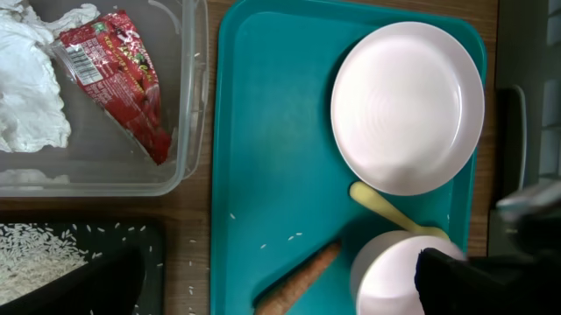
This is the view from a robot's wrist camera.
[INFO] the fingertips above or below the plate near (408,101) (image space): below
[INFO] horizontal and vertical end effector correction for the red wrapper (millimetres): left: 149, up: 31
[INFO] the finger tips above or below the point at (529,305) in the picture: above
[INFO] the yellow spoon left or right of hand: right
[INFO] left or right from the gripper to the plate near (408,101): right
